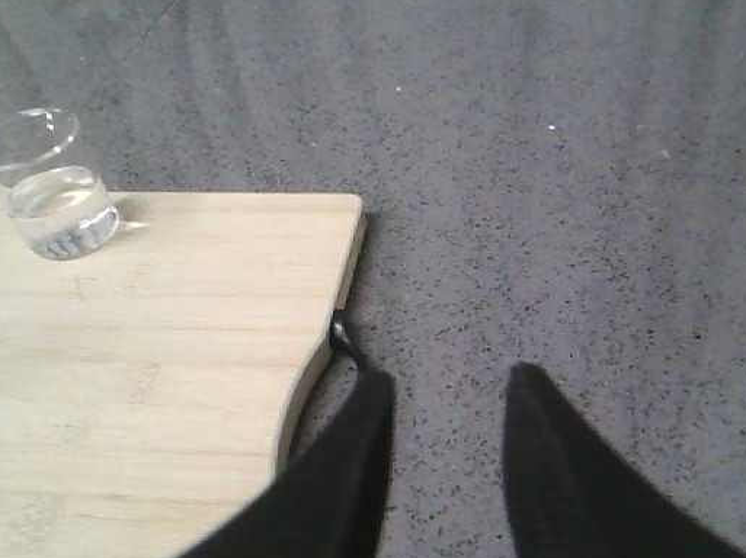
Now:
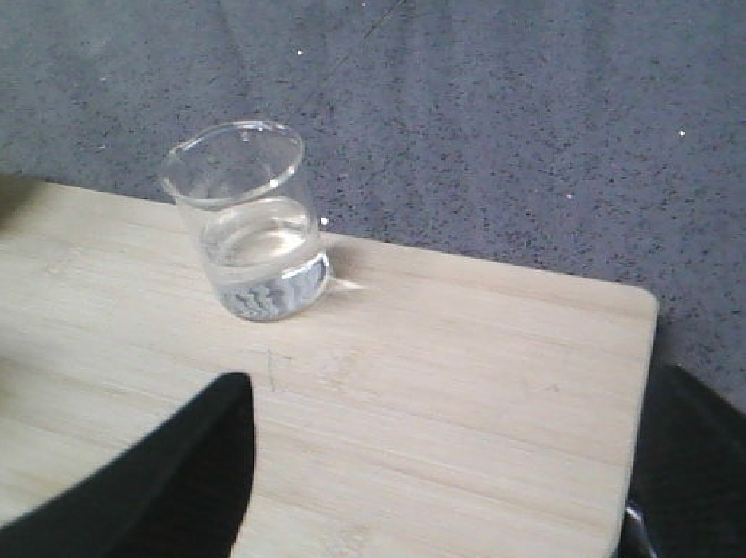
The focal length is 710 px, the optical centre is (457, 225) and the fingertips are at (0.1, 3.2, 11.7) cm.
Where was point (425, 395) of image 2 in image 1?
[196, 283]
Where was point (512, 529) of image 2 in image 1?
[258, 344]
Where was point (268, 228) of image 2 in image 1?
[63, 190]
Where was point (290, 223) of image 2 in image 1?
[79, 183]
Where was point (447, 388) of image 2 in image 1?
[212, 276]
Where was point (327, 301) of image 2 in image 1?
[119, 238]
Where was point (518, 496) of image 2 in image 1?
[262, 326]
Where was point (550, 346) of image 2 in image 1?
[286, 239]
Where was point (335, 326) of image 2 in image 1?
[126, 253]
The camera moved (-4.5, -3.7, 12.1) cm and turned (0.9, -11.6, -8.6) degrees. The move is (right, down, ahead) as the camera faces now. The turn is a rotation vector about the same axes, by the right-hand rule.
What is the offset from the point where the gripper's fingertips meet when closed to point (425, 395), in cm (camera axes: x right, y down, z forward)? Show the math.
In image 1: (196, 283)
Lens distortion: small
With the camera's turn undone = (196, 283) rotated by (-0.9, 11.6, 8.6) degrees = (343, 264)
Shift in y = 264 - 395 = -131 px
Pixels from centre = 264 - 225 = 39 px
Depth = (focal length · move down - pixels from centre · move ahead) / shift = (710 · (-3.7) - 39 · 12.1) / (-131) = (-2627 - 471.9) / (-131) = -3098.9 / (-131) = 23.7 cm
Right of the camera = (x - centre x) · depth / focal length = (425 - 457) · 23.7 / 710 = -1.1 cm
Down from the camera = (y - centre y) · depth / focal length = (395 - 225) · 23.7 / 710 = 5.7 cm
Offset = (right, down, depth) - fingertips = (-1.1, 5.7, 23.7) - (0.1, 3.2, 11.7) = (-1.2, 2.5, 12.0) cm
If I closed now, would that point be between the fingertips? no
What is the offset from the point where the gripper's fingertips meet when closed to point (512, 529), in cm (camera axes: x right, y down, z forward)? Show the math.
In image 1: (258, 344)
Lens distortion: small
With the camera's turn undone = (258, 344) rotated by (-0.9, 11.6, 8.6) degrees = (390, 331)
Shift in y = 331 - 529 = -198 px
Pixels from centre = 331 - 225 = 106 px
Depth = (focal length · move down - pixels from centre · move ahead) / shift = (710 · (-3.7) - 106 · 12.1) / (-198) = (-2627 - 1282.6) / (-198) = -3909.6 / (-198) = 19.7 cm
Right of the camera = (x - centre x) · depth / focal length = (512 - 457) · 19.7 / 710 = 1.5 cm
Down from the camera = (y - centre y) · depth / focal length = (529 - 225) · 19.7 / 710 = 8.4 cm
Offset = (right, down, depth) - fingertips = (1.5, 8.4, 19.7) - (0.1, 3.2, 11.7) = (1.4, 5.2, 8.0) cm
If I closed now, would that point be between the fingertips? no
